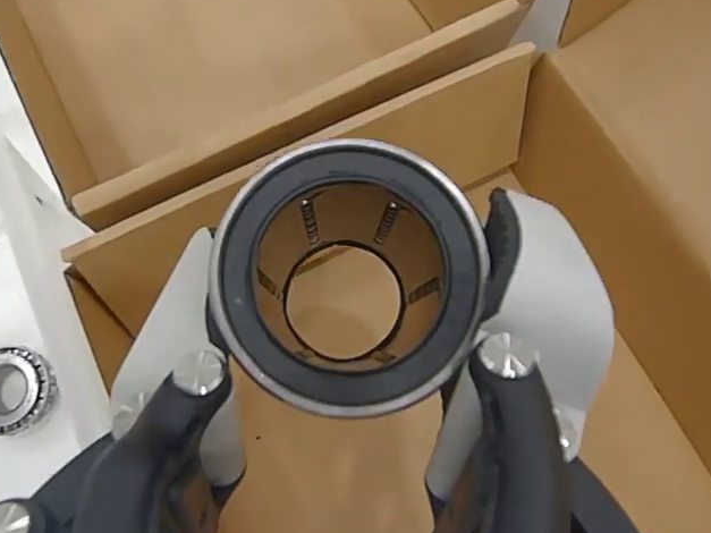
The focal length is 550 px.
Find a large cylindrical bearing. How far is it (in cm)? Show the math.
Pixel: (333, 195)
Edges: (329, 414), (366, 140)
Size in pixels = √((366 − 329)² + (414 − 140)²) = 276 px
Actual size ≈ 4.8 cm
Distance = focal length × actual size ÷ size in pixels = 550 × 4.8 ÷ 276 = 9.6 cm
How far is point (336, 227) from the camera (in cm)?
11.9
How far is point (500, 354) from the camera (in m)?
0.085
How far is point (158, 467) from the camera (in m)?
0.074
